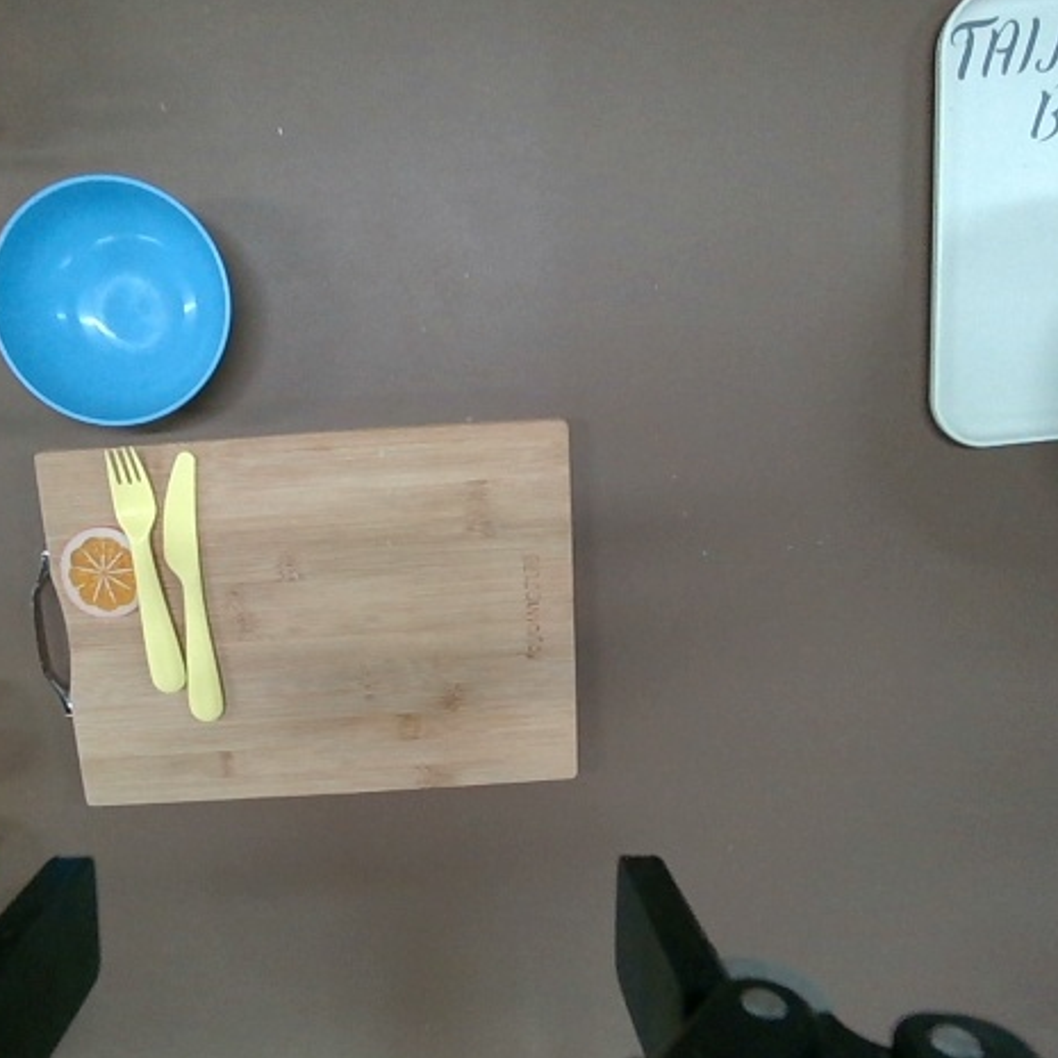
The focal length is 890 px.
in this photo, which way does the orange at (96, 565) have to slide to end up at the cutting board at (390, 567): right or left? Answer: right
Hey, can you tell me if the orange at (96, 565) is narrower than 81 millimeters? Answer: yes
